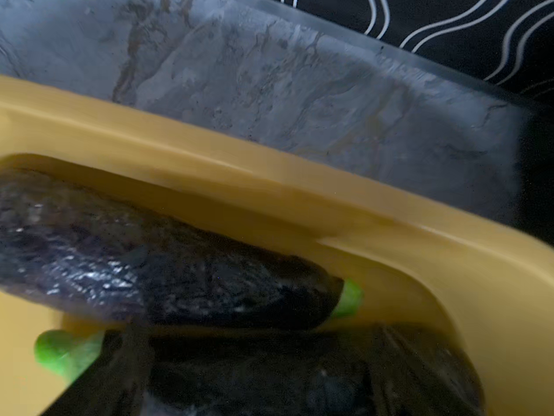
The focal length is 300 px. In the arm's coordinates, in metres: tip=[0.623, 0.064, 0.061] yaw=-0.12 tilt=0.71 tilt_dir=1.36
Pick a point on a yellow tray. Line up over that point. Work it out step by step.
Yellow tray: at (256, 172)
Spot straight below the gripper: (258, 336)
Error right in the picture ≈ -0.004 m
Error up in the picture ≈ 0.044 m
Picture right, in the arm's axes = (cos(yaw), sin(yaw)) = (cos(-0.12), sin(-0.12)) = (0.993, -0.120)
Picture up, in the arm's axes = (-sin(yaw), cos(yaw)) = (0.120, 0.993)
Move = error right · picture right + error up · picture up = -0.004 · (0.993, -0.120) + 0.044 · (0.120, 0.993) = (0.001, 0.044) m
Target = tip + move = (0.623, 0.064) + (0.001, 0.044) = (0.624, 0.108) m
Length of the move = √(0.001² + 0.044²) = 0.044 m
Lined up before the move (within 0.02 m)? 0.044 ≥ 0.02, so no
